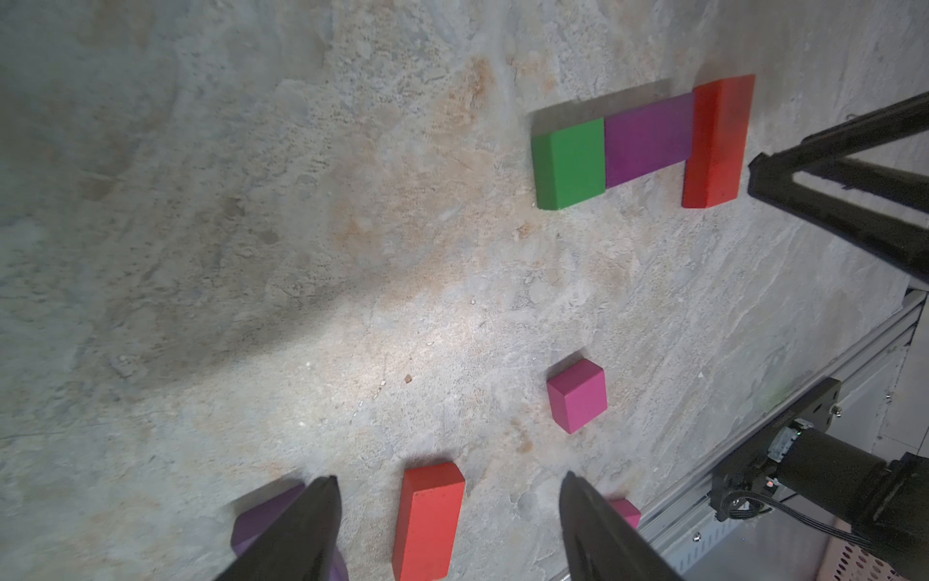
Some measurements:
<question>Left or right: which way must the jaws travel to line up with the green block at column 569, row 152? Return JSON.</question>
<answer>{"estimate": "right"}</answer>
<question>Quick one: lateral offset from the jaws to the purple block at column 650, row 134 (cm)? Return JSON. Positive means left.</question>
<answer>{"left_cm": -9.2}</answer>
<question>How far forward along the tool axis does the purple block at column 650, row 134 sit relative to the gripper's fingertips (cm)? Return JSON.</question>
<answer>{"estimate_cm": 10.6}</answer>
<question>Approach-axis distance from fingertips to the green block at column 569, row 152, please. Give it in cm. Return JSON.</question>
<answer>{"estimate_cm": 8.6}</answer>
